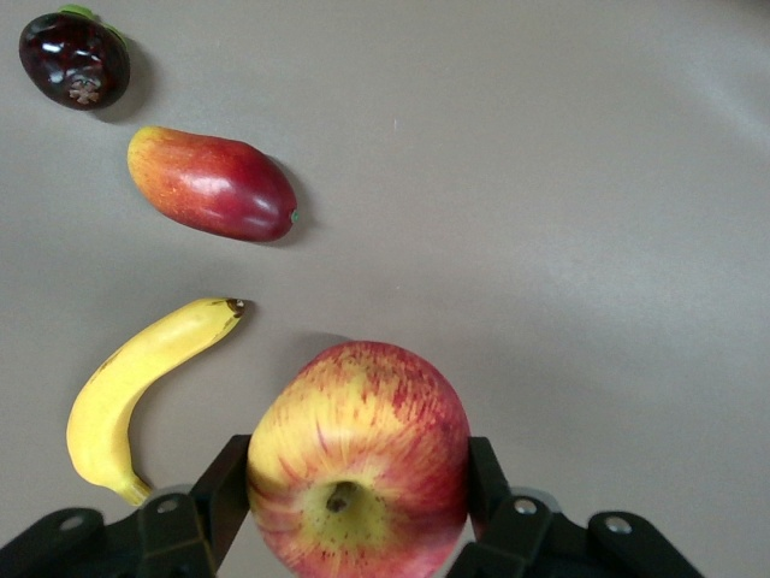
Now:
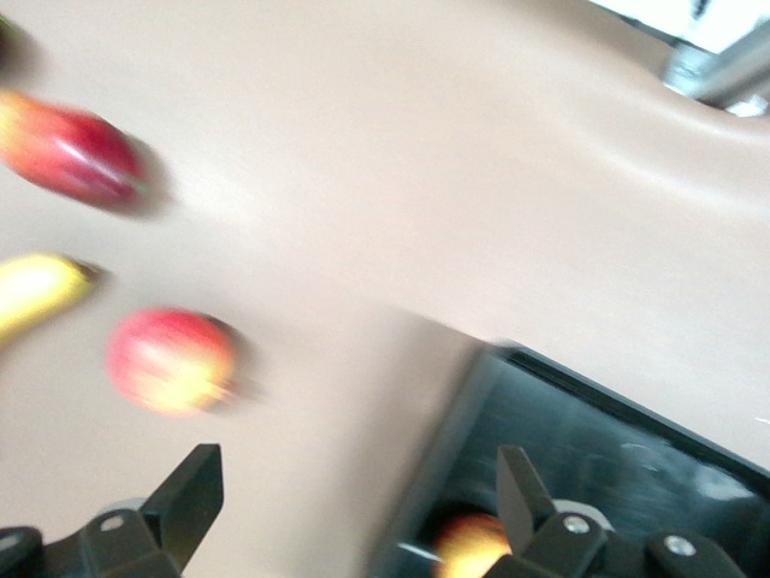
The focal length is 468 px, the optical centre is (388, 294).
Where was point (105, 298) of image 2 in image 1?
[250, 328]
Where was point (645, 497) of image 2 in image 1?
out of view
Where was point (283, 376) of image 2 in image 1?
hidden
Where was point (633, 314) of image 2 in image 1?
out of view
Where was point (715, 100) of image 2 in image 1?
out of view
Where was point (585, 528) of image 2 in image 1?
on the gripper
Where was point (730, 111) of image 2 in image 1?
out of view
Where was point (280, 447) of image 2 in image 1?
hidden
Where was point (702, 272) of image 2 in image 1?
out of view
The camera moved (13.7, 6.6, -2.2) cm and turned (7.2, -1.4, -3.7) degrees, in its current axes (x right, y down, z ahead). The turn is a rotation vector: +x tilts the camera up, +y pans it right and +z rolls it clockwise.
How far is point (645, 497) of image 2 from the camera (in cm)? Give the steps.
In image 1: out of view, so can't triangulate
Depth by eye ~ 39.6 cm
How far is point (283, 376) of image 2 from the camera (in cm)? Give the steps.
In image 1: hidden, so can't triangulate
Depth by eye ~ 39.1 cm
